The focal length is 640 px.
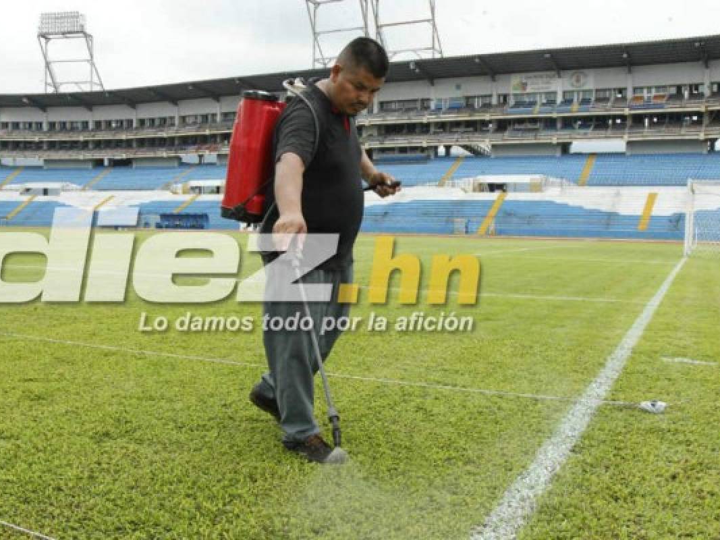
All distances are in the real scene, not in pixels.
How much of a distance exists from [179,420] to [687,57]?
4728cm

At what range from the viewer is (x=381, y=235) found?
3385 centimetres

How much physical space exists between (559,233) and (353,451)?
32943 mm

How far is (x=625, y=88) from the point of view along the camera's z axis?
147 ft

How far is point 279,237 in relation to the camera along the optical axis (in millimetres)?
2338

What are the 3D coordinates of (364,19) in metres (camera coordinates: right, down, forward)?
(0.35, -19.00, 48.30)

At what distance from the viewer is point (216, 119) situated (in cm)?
5823

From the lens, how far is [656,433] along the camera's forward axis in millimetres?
3033

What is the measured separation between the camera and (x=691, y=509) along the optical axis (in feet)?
7.29

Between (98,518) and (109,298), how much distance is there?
6.09 metres

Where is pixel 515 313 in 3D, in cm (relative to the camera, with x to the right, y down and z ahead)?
(169, 47, 696)

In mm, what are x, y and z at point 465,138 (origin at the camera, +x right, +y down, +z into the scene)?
(8074, -10131, 49094)

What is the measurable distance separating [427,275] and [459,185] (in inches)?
1259

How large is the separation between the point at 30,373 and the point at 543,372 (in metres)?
3.36

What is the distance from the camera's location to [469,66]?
47313 mm

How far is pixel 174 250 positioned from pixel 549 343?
12.5 m

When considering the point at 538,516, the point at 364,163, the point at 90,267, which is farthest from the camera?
the point at 90,267

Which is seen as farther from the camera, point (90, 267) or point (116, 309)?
point (90, 267)

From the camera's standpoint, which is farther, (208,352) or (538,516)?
(208,352)

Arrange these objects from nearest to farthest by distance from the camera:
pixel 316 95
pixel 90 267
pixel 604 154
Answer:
1. pixel 316 95
2. pixel 90 267
3. pixel 604 154

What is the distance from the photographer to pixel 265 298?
2.83m

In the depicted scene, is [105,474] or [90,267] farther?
[90,267]

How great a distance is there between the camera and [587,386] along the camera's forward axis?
3932 millimetres
